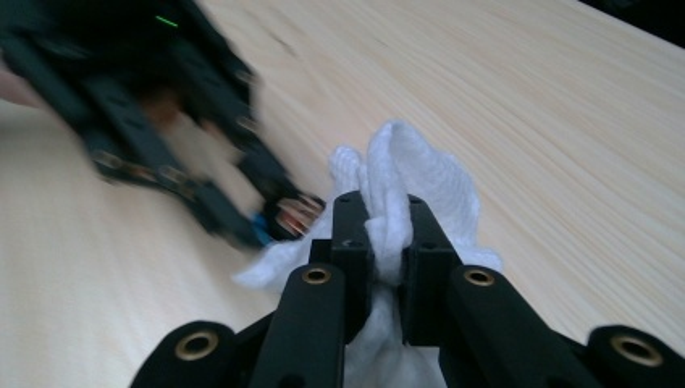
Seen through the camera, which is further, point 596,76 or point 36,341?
point 596,76

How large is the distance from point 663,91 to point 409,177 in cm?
32.7

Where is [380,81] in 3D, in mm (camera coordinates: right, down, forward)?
(33, -95, 293)

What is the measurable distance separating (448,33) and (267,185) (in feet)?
0.942

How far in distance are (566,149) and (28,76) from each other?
0.304 m

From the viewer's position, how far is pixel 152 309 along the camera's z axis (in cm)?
17.2

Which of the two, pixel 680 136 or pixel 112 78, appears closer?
pixel 112 78

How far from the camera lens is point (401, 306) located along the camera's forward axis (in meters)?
0.084

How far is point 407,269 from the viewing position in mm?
80

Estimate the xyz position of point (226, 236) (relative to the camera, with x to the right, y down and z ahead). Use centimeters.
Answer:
(-4.7, 1.7, 14.4)

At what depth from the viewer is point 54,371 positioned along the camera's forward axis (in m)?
0.154

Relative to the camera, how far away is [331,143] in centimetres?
24.7

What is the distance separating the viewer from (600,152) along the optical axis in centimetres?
25.4

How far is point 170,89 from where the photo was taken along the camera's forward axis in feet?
0.573

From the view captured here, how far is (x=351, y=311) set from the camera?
80 mm

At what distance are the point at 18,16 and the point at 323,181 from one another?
6.07 inches

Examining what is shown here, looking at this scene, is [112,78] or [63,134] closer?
[112,78]
